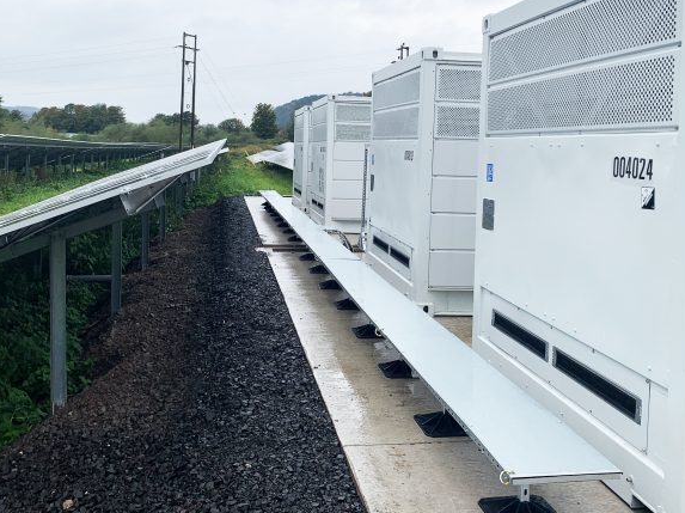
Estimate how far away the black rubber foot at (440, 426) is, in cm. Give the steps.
Edges: (414, 416), (466, 436)
Real size ≈ 37.5 cm
Size in the image = √((466 - 414)² + (436 - 416)²) = 56 px
Focal length ≈ 710 px
Distance = focal length × real size / size in the image = 710 × 37.5 / 56 = 475.4 cm
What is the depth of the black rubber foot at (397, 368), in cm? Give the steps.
Edges: (380, 369), (411, 369)
Real size ≈ 26.5 cm
Size in the image = 411 - 380 = 31 px
Distance = focal length × real size / size in the image = 710 × 26.5 / 31 = 606.9 cm
